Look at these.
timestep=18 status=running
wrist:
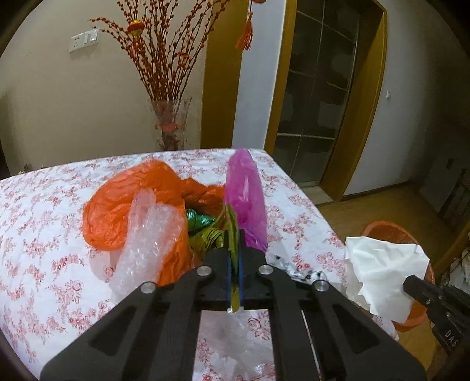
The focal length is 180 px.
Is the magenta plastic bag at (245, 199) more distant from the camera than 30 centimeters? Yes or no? No.
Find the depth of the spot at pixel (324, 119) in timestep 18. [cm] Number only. 137.7
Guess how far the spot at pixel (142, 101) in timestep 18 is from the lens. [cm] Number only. 67.4
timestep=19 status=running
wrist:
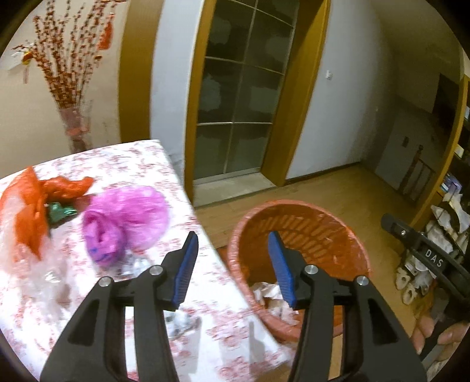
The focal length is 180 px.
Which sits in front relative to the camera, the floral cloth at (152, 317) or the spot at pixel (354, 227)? floral cloth at (152, 317)
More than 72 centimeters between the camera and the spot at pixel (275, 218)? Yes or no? No.
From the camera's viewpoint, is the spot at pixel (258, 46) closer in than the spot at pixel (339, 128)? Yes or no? Yes.
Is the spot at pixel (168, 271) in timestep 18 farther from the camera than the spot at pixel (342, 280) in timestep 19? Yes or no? Yes.
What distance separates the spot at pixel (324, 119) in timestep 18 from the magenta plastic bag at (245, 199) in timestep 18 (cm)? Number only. 159.3
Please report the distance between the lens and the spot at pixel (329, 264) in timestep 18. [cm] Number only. 23.7
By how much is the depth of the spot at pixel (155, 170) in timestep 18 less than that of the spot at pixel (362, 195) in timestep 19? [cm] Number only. 193.2
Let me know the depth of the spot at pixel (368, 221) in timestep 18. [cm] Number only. 147.8
